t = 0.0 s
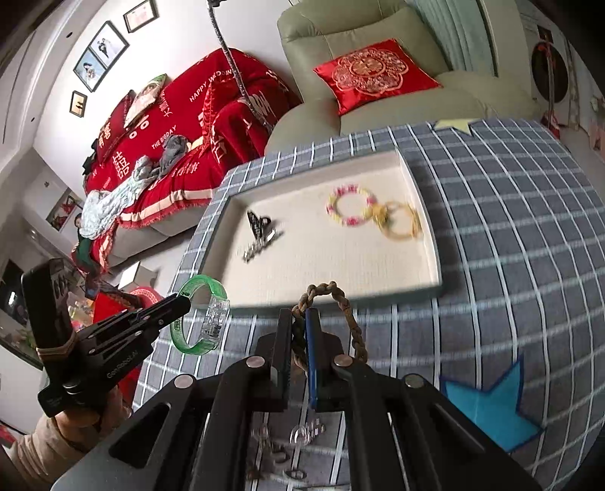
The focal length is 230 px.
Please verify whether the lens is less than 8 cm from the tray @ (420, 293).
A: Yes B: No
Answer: B
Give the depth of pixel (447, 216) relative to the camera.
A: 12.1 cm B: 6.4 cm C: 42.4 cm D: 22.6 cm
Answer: D
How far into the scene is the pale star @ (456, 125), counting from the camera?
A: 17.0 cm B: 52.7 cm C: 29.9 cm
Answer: C
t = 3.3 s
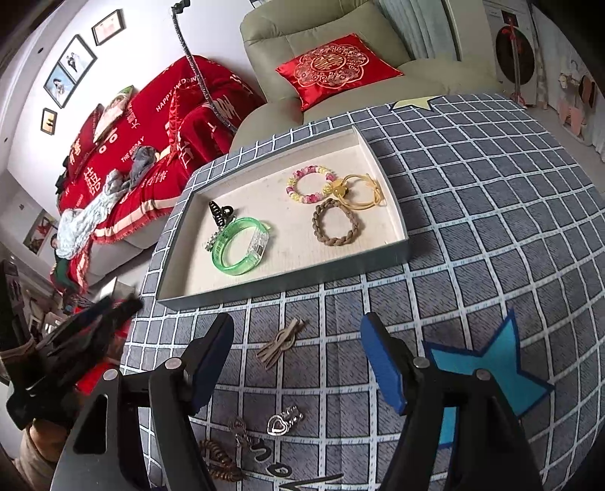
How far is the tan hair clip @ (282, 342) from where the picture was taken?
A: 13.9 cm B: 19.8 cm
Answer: B
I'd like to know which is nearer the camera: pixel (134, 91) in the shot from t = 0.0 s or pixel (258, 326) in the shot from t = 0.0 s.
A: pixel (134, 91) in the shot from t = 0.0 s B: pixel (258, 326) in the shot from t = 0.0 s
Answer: B
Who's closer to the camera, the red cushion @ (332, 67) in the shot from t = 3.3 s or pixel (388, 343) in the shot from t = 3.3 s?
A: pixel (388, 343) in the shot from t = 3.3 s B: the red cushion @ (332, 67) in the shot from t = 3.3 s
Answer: A
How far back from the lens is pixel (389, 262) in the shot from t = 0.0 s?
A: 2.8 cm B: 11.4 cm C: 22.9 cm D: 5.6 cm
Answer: C
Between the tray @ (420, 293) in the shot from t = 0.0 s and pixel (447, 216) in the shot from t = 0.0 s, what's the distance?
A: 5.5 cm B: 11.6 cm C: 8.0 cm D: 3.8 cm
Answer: B
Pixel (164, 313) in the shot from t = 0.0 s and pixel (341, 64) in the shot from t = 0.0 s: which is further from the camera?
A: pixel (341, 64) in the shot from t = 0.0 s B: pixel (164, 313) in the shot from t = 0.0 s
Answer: A
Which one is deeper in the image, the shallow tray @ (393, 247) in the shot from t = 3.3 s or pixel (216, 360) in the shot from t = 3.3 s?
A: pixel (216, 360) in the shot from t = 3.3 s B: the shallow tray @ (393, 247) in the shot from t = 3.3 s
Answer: B
